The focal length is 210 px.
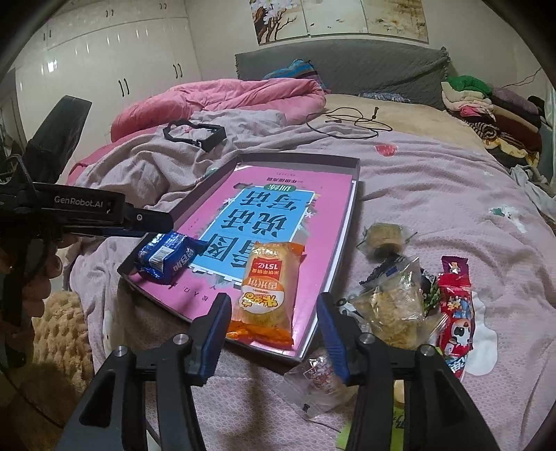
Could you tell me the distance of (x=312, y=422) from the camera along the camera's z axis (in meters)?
0.109

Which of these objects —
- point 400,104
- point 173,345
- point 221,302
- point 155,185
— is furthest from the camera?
point 400,104

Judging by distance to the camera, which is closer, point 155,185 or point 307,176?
point 307,176

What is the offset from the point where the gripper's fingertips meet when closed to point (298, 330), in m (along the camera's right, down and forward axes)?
(0.017, 0.034, 0.030)

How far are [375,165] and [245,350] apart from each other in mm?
352

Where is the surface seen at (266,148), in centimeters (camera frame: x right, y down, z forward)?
(-2.0, -19.8, 41.6)

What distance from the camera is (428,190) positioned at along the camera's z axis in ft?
0.880

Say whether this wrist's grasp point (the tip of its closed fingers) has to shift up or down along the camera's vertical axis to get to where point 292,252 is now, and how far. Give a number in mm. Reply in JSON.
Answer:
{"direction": "up", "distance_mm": 27}

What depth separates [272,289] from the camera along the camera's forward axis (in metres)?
0.163

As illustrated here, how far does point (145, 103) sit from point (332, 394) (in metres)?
0.967

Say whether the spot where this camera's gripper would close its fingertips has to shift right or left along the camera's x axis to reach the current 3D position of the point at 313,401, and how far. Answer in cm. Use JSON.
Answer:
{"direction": "right", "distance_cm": 2.3}

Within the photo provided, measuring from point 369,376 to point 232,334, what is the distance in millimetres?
115

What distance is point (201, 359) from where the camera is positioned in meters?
0.067

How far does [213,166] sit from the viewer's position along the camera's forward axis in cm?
35.8

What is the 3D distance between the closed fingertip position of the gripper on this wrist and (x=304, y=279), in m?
0.070

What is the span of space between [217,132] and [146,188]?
0.212 m

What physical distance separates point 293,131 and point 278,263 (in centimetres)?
44.6

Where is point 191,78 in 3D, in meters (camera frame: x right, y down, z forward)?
(-1.123, -2.200, 2.067)

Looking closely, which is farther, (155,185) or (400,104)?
(400,104)

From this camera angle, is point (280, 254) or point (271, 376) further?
point (280, 254)

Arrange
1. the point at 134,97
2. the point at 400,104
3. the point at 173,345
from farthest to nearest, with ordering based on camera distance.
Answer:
the point at 134,97, the point at 400,104, the point at 173,345

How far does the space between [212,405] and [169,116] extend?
87.6cm

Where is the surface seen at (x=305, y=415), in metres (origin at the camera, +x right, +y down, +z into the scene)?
(0.021, 0.122, 0.112)

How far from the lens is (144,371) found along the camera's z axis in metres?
0.059

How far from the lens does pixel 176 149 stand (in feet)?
1.250

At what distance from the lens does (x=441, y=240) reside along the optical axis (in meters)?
0.182

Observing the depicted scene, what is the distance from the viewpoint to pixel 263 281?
16.9 cm
